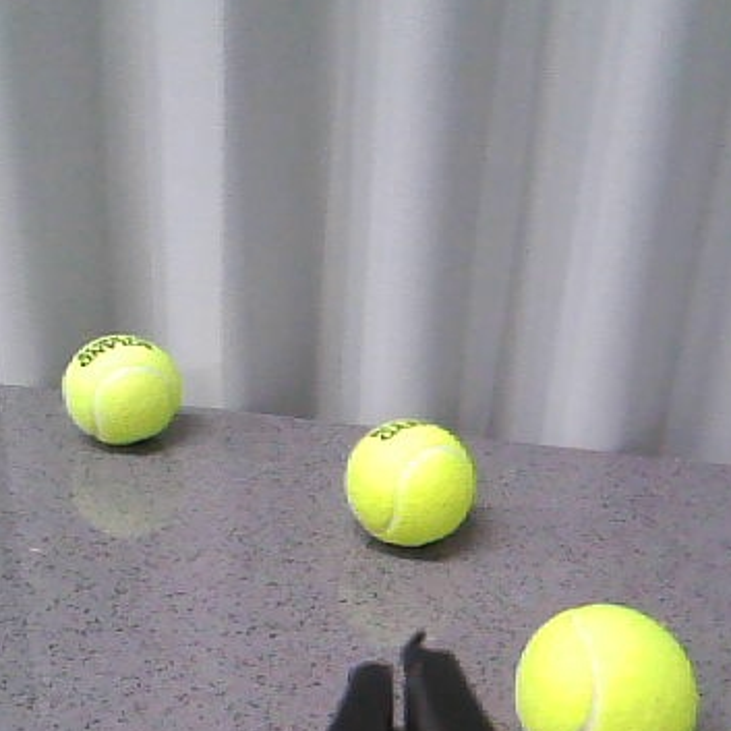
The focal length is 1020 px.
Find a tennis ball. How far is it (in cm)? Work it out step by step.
Position in the image: (603, 686)
Edges: (516, 695), (696, 695)
Size in the image = 696 - 516 = 180 px
Physical size: about 6.4 cm
Depth = focal length * physical size / size in the image = 1020 * 6.4 / 180 = 36.3 cm
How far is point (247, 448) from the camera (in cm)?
63.2
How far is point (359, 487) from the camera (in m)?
0.517
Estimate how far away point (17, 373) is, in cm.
70.3
